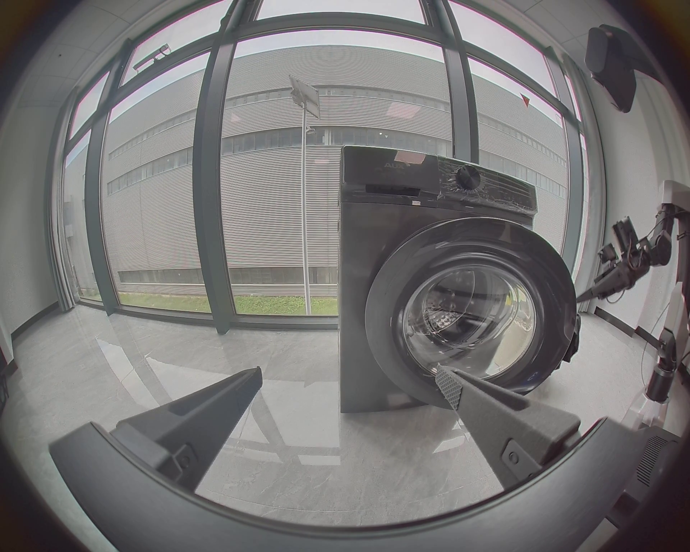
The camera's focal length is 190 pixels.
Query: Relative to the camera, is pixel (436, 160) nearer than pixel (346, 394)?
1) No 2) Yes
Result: 2)
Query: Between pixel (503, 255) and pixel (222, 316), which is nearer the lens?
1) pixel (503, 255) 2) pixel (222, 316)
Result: 1)
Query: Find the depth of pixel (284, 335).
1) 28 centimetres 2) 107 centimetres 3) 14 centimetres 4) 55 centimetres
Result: 2)
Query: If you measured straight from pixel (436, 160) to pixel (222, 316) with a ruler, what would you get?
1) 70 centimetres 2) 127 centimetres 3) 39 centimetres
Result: 2)
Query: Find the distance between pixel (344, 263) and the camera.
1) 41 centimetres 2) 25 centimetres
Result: 1)
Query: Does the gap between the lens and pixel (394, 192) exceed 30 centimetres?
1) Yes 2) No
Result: 1)
